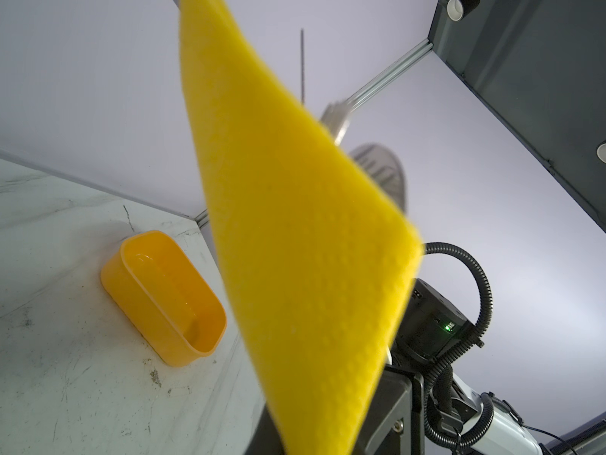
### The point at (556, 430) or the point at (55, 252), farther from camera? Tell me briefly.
The point at (556, 430) is further away.

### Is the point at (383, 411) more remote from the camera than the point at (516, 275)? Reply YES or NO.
NO

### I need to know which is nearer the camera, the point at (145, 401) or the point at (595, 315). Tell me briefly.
The point at (145, 401) sits closer.

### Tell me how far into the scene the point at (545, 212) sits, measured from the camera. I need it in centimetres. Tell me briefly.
The depth is 67.8cm.

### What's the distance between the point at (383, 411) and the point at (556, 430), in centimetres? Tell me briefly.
Just about 81.4cm.

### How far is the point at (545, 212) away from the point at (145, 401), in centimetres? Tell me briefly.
My estimate is 97.7cm.

